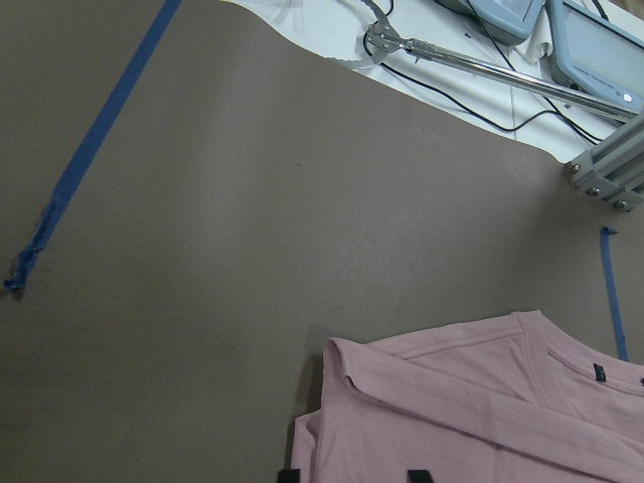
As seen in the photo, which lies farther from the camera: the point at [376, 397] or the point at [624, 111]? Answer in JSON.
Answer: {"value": "point at [624, 111]"}
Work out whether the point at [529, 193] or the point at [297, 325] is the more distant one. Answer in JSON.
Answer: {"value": "point at [529, 193]"}
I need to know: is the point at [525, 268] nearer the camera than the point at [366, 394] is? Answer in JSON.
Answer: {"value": false}
